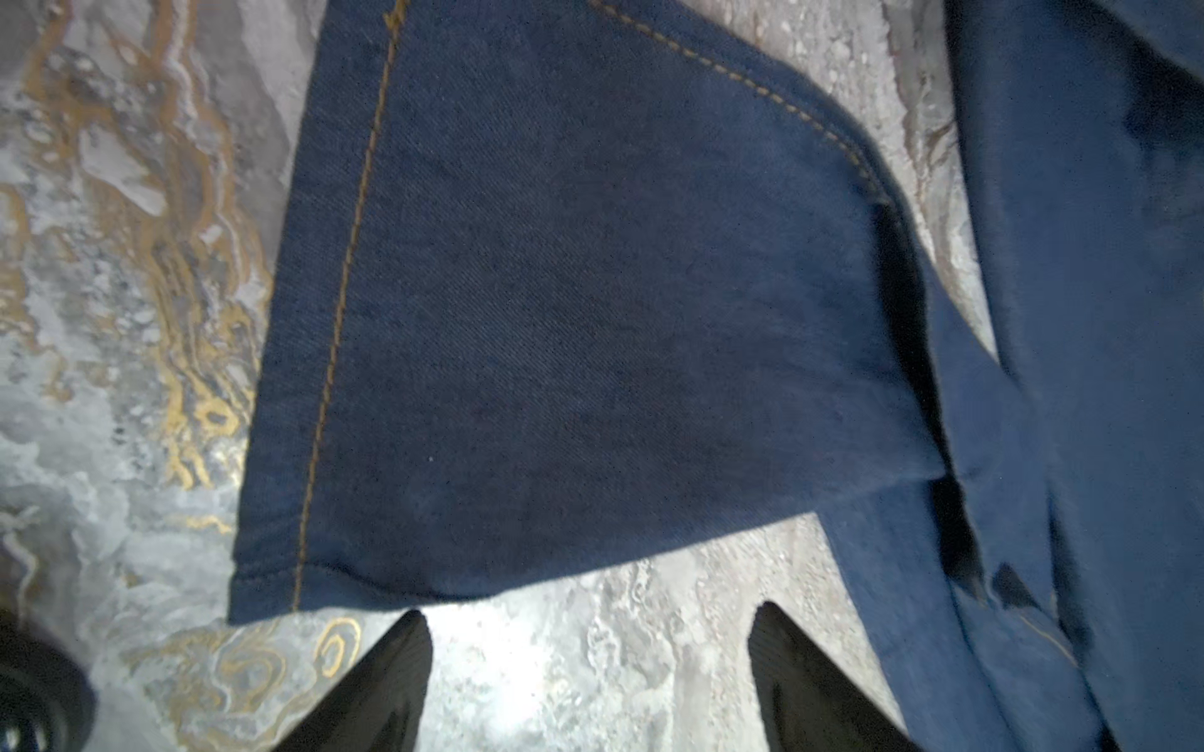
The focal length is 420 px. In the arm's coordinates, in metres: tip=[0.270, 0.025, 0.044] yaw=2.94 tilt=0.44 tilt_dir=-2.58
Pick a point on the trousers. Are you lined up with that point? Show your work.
Trousers: at (587, 292)
Going straight down, the gripper lands at: (549, 554)
Error right in the image ≈ 0.011 m
Error up in the image ≈ 0.071 m
Image right, in the arm's axes = (cos(yaw), sin(yaw)) = (cos(2.94), sin(2.94)) = (-0.980, 0.200)
Image up, in the arm's axes = (-sin(yaw), cos(yaw)) = (-0.200, -0.980)
Move = error right × image right + error up × image up = 0.011 × (-0.980, 0.200) + 0.071 × (-0.200, -0.980) = (-0.025, -0.067) m
New position = tip + move = (0.270, 0.025) + (-0.025, -0.067) = (0.245, -0.042) m
Length of the move = √((-0.025)² + (-0.067)²) = 0.072 m
Lined up (within 0.02 m)? 0.072 ≥ 0.02, so no
